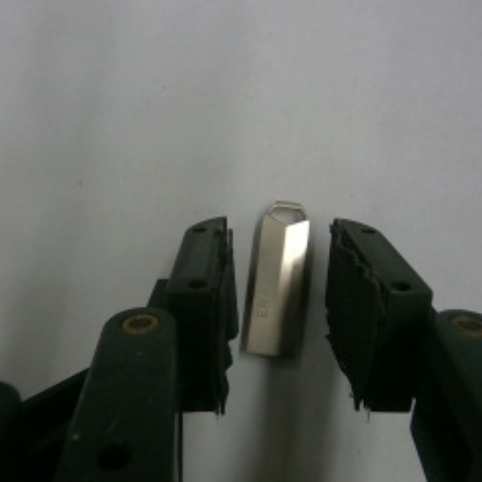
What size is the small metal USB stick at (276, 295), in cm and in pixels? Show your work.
True size: about 3.9 cm
Edge pixels: (269, 355), (287, 203)
Apparent size = sqrt((287 - 269)^2 + (355 - 203)^2) = 153 px
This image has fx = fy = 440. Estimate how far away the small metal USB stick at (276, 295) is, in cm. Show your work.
Depth = focal length * true size / apparent size = 440 * 3.9 / 153 = 11.2 cm
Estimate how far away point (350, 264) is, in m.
0.08
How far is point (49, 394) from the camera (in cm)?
6.4
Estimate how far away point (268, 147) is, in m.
0.12
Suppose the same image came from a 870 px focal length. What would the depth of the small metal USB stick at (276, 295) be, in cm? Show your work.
Depth = focal length * true size / apparent size = 870 * 3.9 / 153 = 22.2 cm
